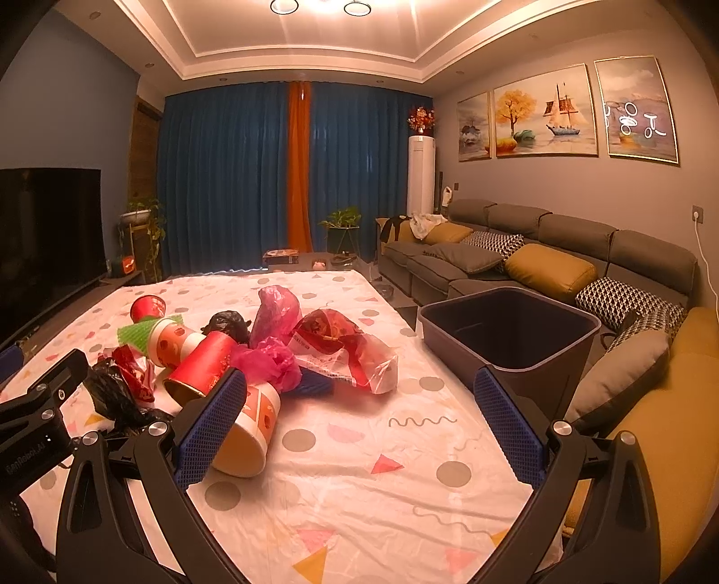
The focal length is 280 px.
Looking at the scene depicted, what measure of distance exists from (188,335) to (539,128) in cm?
269.5

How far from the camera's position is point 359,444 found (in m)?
0.239

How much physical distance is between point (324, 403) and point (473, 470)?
0.572 ft

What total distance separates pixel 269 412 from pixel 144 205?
263.5 cm

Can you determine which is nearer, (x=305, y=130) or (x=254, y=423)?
(x=254, y=423)

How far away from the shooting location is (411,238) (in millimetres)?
2894

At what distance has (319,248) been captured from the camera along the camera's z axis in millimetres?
3476

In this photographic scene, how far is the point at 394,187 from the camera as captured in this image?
3496 millimetres

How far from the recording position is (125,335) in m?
0.319

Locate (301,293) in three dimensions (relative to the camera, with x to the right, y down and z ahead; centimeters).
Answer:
(-12.9, -0.3, 63.4)

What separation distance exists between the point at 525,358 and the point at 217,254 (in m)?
3.473

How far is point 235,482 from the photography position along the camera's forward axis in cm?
18.1

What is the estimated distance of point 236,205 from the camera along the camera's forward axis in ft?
10.033

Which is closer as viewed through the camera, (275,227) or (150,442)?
(150,442)

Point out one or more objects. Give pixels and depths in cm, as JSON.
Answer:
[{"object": "grey bin", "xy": [512, 332], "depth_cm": 47.9}, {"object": "table", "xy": [359, 471], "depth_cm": 20.7}]

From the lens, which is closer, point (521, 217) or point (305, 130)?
point (521, 217)

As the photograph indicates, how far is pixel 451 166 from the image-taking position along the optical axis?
3111 mm

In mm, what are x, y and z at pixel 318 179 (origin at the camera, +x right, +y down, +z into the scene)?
(-487, -1419, 3223)
